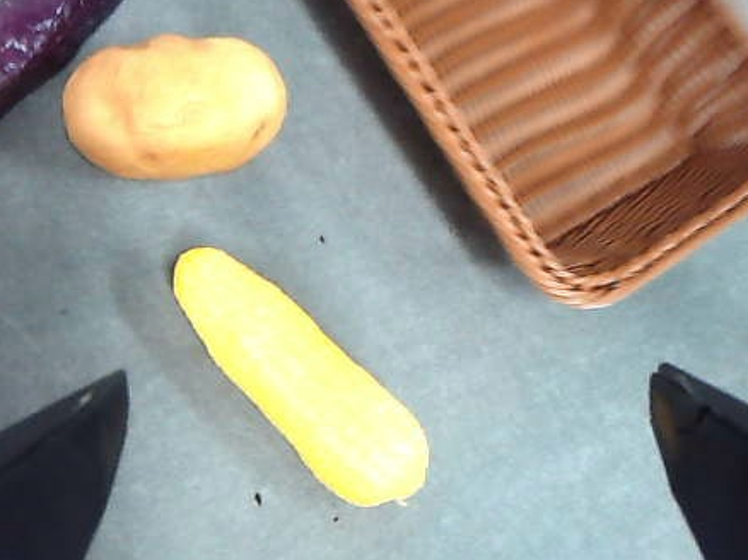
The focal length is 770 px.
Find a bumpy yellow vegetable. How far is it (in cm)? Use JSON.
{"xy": [350, 431], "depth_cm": 30.3}
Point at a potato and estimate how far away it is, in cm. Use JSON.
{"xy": [168, 106], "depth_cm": 31.8}
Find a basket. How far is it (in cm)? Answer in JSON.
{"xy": [612, 116], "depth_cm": 46.0}
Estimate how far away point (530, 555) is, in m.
0.35
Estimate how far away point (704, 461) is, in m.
0.11
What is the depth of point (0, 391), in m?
0.30
